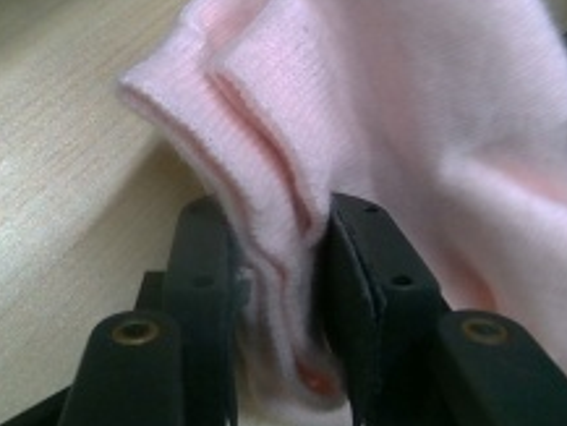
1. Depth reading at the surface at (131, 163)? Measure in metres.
0.110 meters
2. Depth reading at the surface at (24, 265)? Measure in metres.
0.094 meters
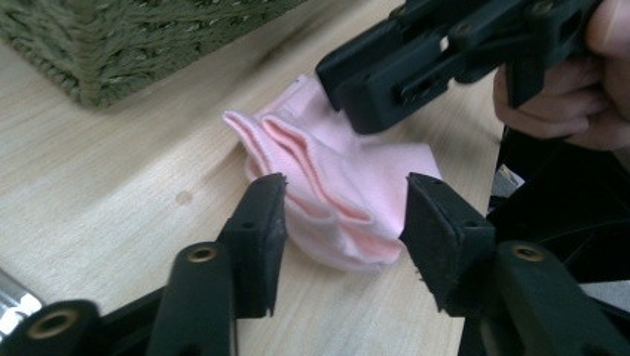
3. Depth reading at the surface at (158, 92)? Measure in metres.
0.145 meters
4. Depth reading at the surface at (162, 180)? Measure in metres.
0.130 meters
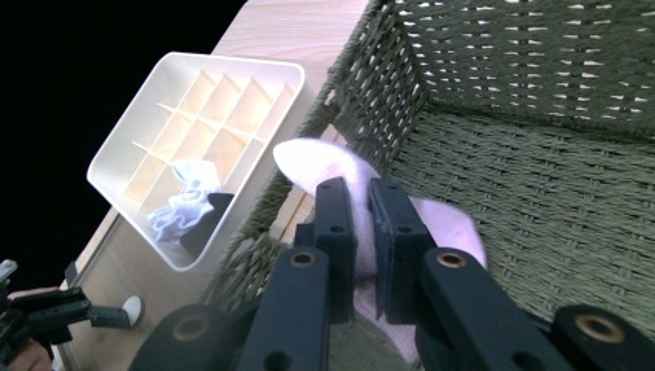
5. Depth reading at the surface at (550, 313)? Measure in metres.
0.189 meters
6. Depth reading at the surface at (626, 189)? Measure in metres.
0.196 meters
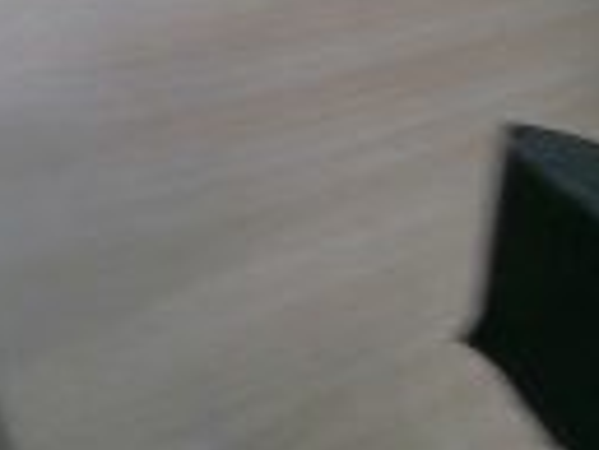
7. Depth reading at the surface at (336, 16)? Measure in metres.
0.150 meters
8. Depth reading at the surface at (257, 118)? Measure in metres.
0.137 meters
